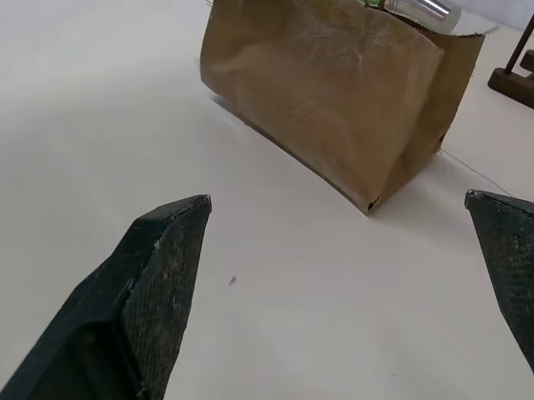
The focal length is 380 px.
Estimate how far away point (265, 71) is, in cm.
28.0
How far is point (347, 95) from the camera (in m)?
0.246
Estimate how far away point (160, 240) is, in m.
0.071
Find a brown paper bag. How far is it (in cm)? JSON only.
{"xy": [350, 86], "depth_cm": 24.3}
